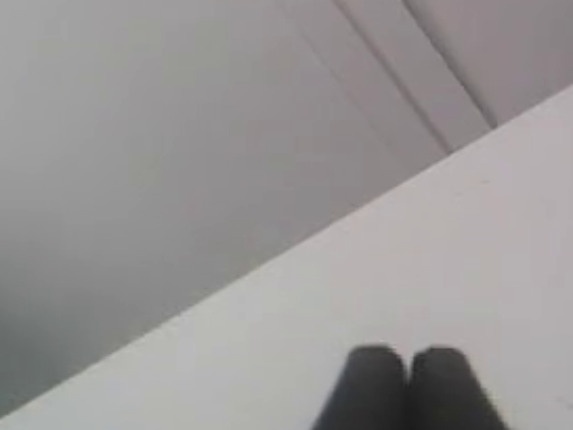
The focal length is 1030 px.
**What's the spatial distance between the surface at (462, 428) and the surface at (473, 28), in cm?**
94.6 centimetres

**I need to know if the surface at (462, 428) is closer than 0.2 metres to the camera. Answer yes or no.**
Yes

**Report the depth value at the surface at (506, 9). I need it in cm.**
98.5 centimetres

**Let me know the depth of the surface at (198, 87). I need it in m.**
1.069 metres

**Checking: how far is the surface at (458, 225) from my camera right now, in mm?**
672 millimetres

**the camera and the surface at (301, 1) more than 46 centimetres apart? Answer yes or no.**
Yes

